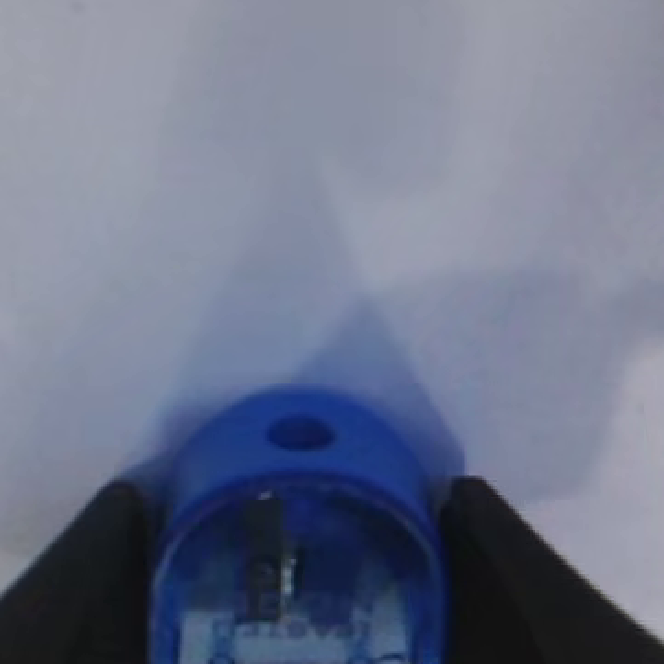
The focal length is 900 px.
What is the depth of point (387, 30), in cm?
9.4
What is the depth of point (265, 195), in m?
0.10
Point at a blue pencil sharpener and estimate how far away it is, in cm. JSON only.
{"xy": [300, 572], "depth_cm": 10.3}
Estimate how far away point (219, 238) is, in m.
0.10
